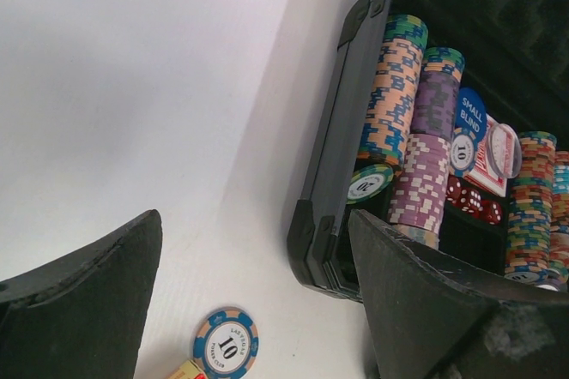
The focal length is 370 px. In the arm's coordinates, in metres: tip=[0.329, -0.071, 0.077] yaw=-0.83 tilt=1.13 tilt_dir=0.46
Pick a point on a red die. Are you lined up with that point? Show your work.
Red die: pixel (491, 212)
Spot straight below the gripper: (194, 224)
Error right in the image: about 0.260 m
Error up in the image: about 0.012 m
Image right, in the arm's axes = (cos(yaw), sin(yaw)) = (cos(-0.83), sin(-0.83)) = (0.675, -0.738)
Image up, in the arm's axes = (-sin(yaw), cos(yaw)) = (0.738, 0.675)
Move = error right * image right + error up * image up = 0.260 * (0.675, -0.738) + 0.012 * (0.738, 0.675) = (0.184, -0.184) m
New position = tip + move = (0.329, -0.071) + (0.184, -0.184) = (0.513, -0.255) m
Distance to move = sqrt(0.184^2 + (-0.184)^2) = 0.260 m
Lined up (within 0.02 m)? 0.260 >= 0.02, so no
